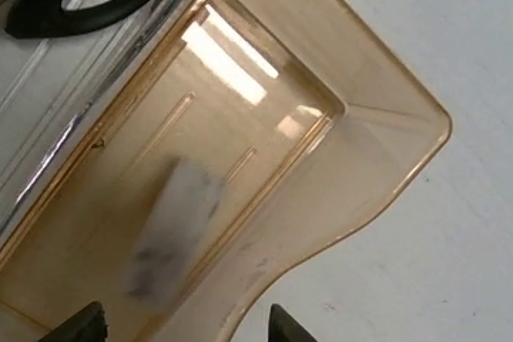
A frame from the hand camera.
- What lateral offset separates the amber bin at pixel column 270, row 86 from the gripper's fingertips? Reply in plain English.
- The TCP must translate sideways to align with the amber bin, by 2.9 cm to the right.
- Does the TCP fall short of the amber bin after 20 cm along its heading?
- no
